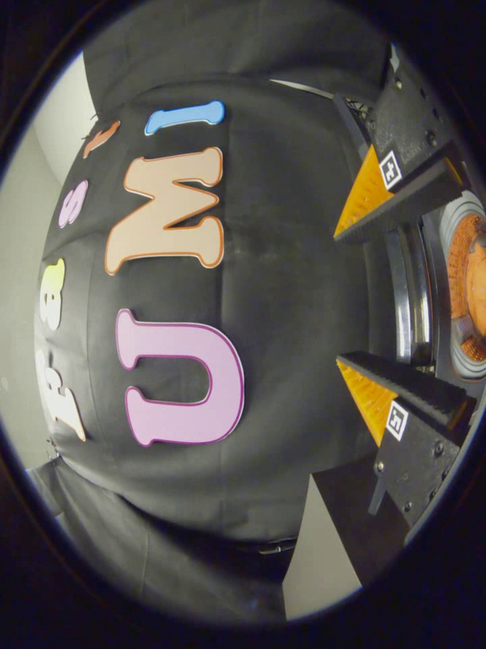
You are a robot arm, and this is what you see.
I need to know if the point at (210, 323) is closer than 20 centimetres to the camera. No.
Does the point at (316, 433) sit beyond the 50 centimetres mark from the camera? No.
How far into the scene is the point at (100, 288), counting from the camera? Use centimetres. From the lens, the point at (100, 288) is about 28.6 centimetres away.
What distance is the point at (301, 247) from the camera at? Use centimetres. Along the camera's viewing axis, the point at (301, 247) is 30.3 centimetres out.
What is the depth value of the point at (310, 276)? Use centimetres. The estimated depth of the point at (310, 276) from the camera is 30.4 centimetres.
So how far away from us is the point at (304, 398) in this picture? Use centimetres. In camera coordinates, the point at (304, 398) has a depth of 30.4 centimetres.
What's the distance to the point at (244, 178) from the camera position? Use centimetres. In camera coordinates, the point at (244, 178) has a depth of 29.8 centimetres.
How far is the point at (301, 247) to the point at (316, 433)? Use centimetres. Measured in 3D, the distance from the point at (301, 247) to the point at (316, 433) is 29.3 centimetres.
